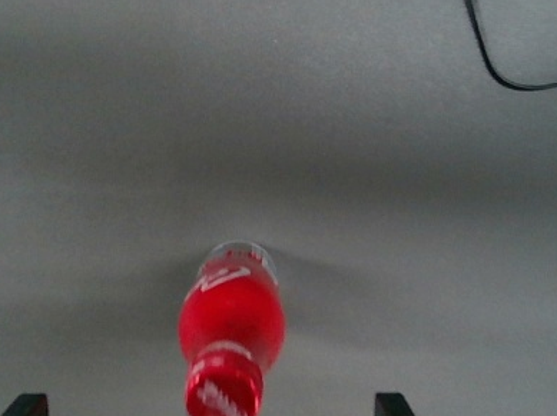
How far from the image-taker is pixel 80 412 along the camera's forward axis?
376mm

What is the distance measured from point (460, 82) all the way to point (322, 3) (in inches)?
4.05

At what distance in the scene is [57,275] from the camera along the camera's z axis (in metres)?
0.366

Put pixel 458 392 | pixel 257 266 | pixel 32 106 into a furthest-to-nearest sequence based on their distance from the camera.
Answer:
pixel 458 392 → pixel 32 106 → pixel 257 266

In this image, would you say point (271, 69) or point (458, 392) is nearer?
point (271, 69)

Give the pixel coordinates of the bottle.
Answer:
(231, 335)

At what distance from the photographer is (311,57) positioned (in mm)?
361

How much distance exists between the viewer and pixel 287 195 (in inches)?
14.53

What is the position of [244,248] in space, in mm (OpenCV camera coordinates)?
(-23, 26, 361)

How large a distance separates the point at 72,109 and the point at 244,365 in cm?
23.6

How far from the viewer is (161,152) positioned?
1.187 ft

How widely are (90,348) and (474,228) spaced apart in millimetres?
274

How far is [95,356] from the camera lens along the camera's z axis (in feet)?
1.224

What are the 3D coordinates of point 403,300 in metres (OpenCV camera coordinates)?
(0.084, 0.063, 0.380)

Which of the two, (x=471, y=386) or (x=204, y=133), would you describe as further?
(x=471, y=386)

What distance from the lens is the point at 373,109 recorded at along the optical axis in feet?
1.202

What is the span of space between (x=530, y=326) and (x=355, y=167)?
16.3 centimetres

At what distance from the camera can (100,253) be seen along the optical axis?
36.6 centimetres
